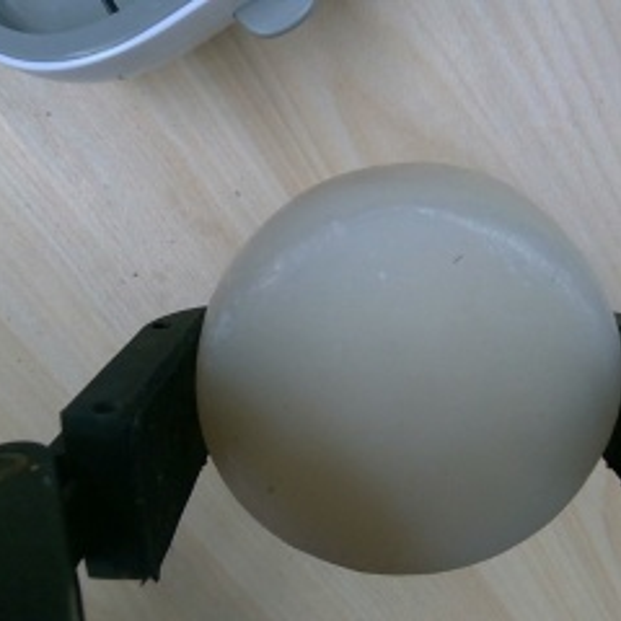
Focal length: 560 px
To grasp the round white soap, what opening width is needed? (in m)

0.06

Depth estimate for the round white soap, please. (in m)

0.08

